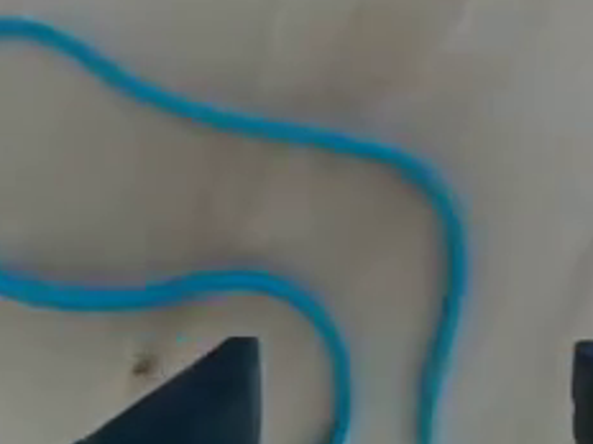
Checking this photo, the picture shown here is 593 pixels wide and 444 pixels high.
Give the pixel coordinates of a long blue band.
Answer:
(182, 292)

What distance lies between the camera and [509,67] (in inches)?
4.46

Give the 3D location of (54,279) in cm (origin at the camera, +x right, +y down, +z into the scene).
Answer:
(-3.3, 0.8, 11.4)

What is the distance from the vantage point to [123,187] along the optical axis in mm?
112

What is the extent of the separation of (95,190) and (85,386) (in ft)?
0.094

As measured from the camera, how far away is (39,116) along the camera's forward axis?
0.358ft

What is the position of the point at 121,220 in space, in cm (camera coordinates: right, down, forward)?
(-2.4, 0.0, 11.3)

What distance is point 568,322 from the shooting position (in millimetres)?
123

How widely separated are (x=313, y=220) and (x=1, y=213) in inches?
1.65

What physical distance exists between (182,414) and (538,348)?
0.064 meters

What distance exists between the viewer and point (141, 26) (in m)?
0.108

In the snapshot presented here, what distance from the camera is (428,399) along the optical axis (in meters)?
0.123

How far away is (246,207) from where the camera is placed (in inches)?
4.50

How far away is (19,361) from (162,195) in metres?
0.031

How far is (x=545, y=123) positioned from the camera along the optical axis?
11.6 centimetres
